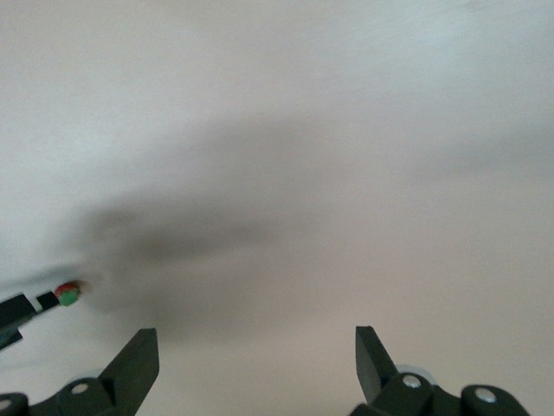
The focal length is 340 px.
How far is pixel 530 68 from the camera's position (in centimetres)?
33.0

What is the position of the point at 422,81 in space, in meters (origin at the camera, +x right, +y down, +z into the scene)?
(0.149, -0.133, 0.345)

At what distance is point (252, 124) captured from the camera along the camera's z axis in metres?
0.383

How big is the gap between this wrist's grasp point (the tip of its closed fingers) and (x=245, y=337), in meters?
0.352

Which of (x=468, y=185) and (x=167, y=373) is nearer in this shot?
(x=468, y=185)

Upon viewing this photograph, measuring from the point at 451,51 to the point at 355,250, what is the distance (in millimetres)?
242

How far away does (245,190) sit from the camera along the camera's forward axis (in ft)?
1.354

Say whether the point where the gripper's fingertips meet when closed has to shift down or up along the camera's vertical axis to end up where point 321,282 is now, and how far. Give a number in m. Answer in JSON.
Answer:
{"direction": "down", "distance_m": 0.038}

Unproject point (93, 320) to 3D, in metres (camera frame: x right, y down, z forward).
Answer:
(-0.288, 0.172, 0.517)

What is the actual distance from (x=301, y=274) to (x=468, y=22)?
1.087 ft

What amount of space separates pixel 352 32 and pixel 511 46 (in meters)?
0.154

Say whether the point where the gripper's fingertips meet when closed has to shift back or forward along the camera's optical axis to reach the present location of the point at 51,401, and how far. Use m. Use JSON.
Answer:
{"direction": "back", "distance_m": 0.062}

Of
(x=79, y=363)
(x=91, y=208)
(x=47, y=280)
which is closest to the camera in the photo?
(x=91, y=208)

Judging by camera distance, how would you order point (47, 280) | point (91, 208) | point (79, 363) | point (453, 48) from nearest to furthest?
point (453, 48) → point (91, 208) → point (47, 280) → point (79, 363)

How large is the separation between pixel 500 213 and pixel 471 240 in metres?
0.044

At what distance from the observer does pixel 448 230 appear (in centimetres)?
40.0

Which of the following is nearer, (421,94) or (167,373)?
(421,94)

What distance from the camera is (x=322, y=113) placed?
0.369 metres

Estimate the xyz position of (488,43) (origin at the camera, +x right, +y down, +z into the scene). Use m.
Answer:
(0.206, -0.163, 0.326)

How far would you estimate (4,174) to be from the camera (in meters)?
0.442

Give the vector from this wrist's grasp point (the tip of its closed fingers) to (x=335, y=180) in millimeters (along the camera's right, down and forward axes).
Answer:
(77, -93, 231)

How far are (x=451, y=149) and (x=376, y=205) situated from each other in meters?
0.102

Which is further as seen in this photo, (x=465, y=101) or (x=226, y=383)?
(x=226, y=383)

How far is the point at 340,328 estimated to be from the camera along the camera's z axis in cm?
46.5

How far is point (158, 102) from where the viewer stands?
1.268 feet

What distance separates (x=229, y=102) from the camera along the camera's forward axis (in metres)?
0.377

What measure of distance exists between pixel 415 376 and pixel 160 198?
1.268 feet
